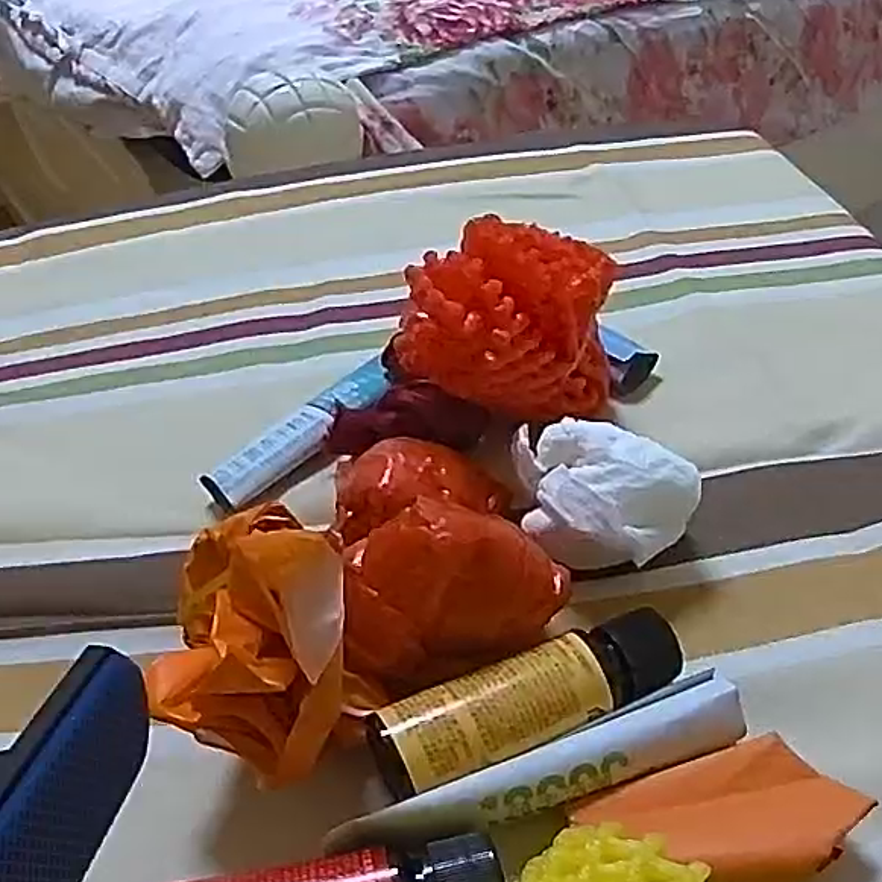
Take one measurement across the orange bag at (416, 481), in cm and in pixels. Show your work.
True size ~ 3.9 cm
Edges: (338, 497), (482, 468)
Apparent size = sqrt((482 - 338)**2 + (497 - 468)**2) = 147 px
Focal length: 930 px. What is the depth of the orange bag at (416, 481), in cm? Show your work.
Distance = focal length * true size / apparent size = 930 * 3.9 / 147 = 24.7 cm
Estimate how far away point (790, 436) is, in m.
0.277
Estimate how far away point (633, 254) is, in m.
0.370
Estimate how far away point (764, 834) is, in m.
0.162
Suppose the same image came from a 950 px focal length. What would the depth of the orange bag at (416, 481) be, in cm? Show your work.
Distance = focal length * true size / apparent size = 950 * 3.9 / 147 = 25.2 cm
